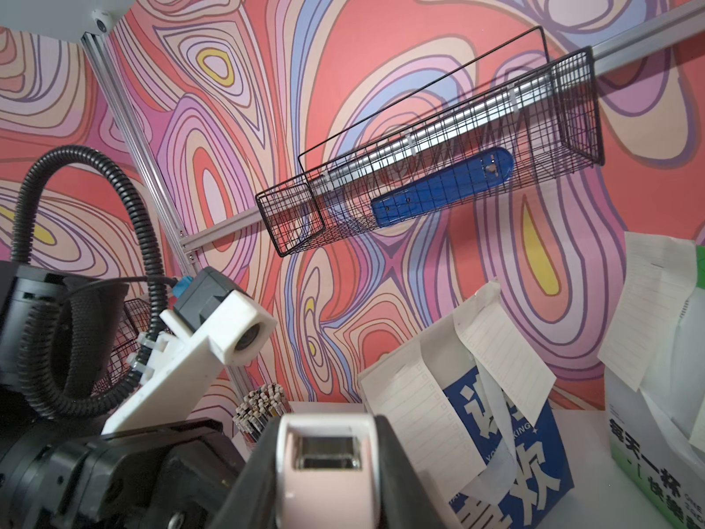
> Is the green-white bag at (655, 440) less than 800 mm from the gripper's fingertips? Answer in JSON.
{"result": true}
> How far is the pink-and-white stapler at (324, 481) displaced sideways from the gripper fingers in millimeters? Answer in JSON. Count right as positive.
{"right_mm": -2}
